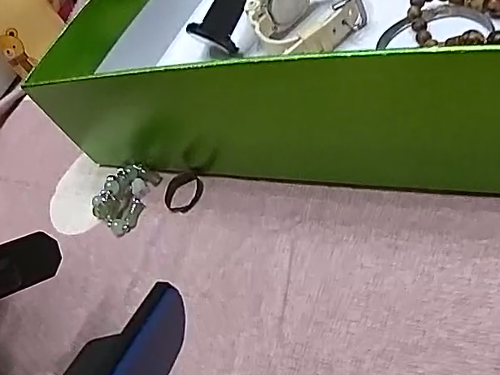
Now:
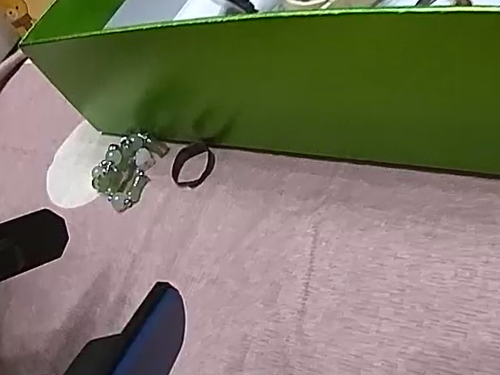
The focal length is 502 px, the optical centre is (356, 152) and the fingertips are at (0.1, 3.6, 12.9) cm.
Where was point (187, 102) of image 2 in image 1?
[176, 136]
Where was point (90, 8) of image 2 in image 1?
[84, 50]
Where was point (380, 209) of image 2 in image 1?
[348, 225]
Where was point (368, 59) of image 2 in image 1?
[328, 96]
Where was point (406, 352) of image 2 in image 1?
[373, 350]
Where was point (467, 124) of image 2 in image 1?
[419, 147]
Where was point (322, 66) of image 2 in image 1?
[290, 102]
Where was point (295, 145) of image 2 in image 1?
[274, 171]
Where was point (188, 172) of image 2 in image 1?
[180, 199]
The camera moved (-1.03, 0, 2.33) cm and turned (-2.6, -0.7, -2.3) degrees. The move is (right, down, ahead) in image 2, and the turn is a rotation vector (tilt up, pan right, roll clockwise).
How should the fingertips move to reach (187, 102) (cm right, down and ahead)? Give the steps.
Same point in image 1: (176, 136)
Lens distortion: small
With the camera's turn undone = (176, 136) rotated by (2.6, 0.7, 2.3) degrees = (184, 106)
Shift in y = 106 - 102 = 4 px, too small to triangulate
Estimated depth ≈ 19.6 cm
Right of the camera ≈ -6.9 cm
Down from the camera ≈ -2.0 cm
Offset = (right, down, depth) - fingertips = (-6.9, -2.0, 19.6) - (0.1, 3.6, 12.9) = (-7.0, -5.6, 6.7) cm
Is that point where the fingertips would close? no
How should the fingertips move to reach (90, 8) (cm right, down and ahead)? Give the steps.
Same point in image 1: (84, 50)
Lens distortion: too large to triangulate
Estimated depth ≈ 24.4 cm
Right of the camera ≈ -14.9 cm
Down from the camera ≈ -8.1 cm
Offset = (right, down, depth) - fingertips = (-14.9, -8.1, 24.4) - (0.1, 3.6, 12.9) = (-15.0, -11.7, 11.5) cm
Is that point where the fingertips would close? no
